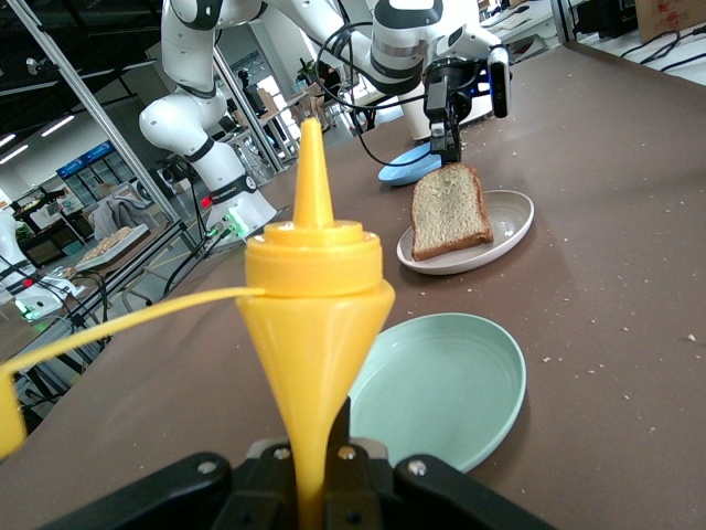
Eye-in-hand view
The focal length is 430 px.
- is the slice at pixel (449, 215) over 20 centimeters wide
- no
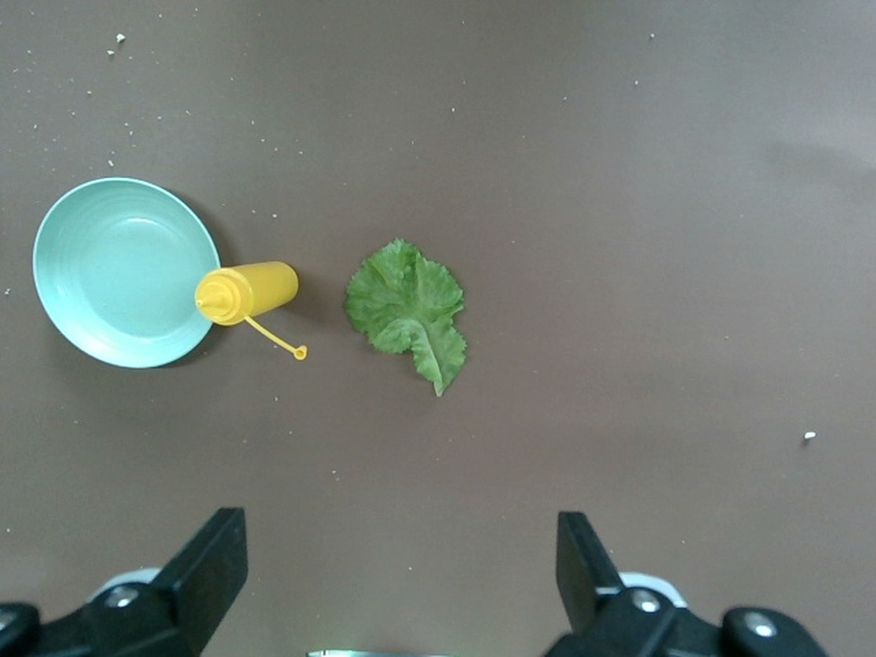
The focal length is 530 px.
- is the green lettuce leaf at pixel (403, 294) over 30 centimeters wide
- no
